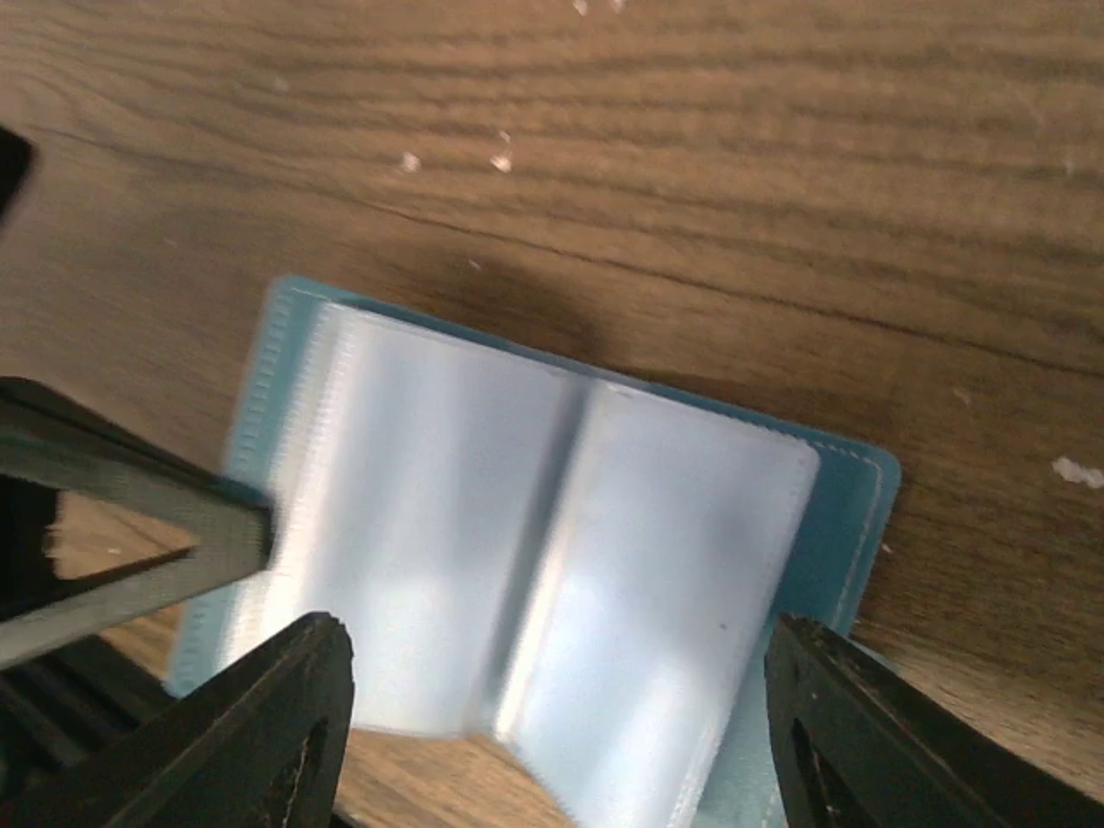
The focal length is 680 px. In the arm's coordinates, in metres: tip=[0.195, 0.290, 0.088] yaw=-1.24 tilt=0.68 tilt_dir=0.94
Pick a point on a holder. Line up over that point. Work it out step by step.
Holder: pixel (570, 552)
Going straight down, the gripper lands at: (667, 597)
Gap right in the picture ≈ -0.025 m
Gap up in the picture ≈ 0.007 m
Picture right, in the arm's axes = (cos(yaw), sin(yaw)) = (cos(-1.24), sin(-1.24)) = (0.325, -0.946)
Picture up, in the arm's axes = (-sin(yaw), cos(yaw)) = (0.946, 0.325)
Move = gap right · picture right + gap up · picture up = -0.025 · (0.325, -0.946) + 0.007 · (0.946, 0.325) = (-0.002, 0.026) m
Goal = tip + move = (0.195, 0.290) + (-0.002, 0.026) = (0.193, 0.316) m
Length of the move = √((-0.002)² + 0.026²) = 0.026 m
Lined up before the move (within 0.02 m)? 0.026 ≥ 0.02, so no
